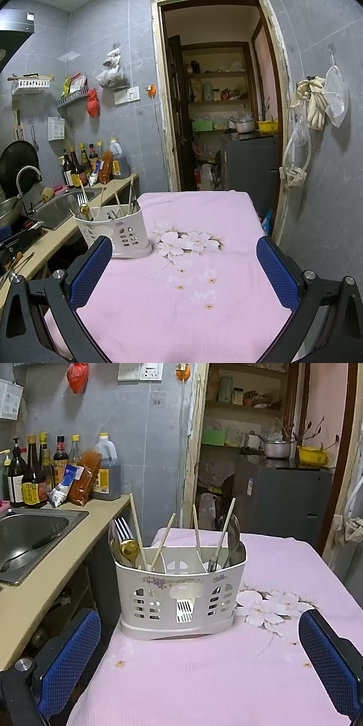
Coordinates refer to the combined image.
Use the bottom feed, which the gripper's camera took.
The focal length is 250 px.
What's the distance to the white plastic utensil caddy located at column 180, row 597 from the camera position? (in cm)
About 34.0 cm.
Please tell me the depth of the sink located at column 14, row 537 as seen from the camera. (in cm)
I'd estimate 77.9 cm.
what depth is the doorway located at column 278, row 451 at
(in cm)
Maybe 151.4 cm.
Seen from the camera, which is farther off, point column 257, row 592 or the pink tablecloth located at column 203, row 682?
I'd go with point column 257, row 592.
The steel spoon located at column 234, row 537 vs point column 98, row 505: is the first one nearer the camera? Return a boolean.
True
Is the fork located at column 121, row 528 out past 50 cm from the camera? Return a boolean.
False
